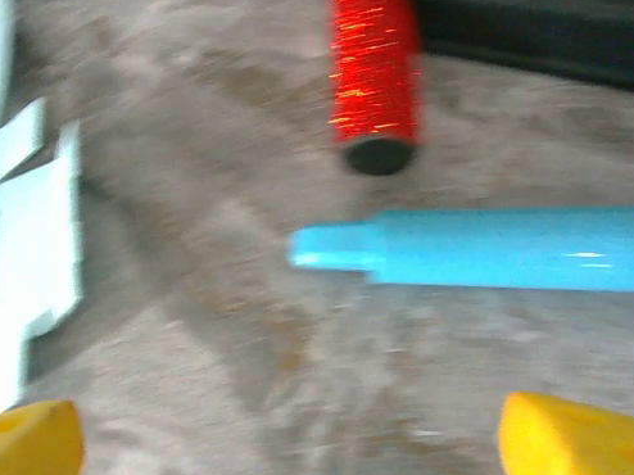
[request] Report the depth value at the teal-blue toy microphone near (515, 252).
[1] 5.8 centimeters
[2] 10.6 centimeters
[3] 35.6 centimeters
[4] 19.4 centimeters
[reply] 4
[request] Does the end effector need a leftward or rightward shift to align with the teal-blue toy microphone near (515, 252)?
[1] left
[2] right
[reply] 2
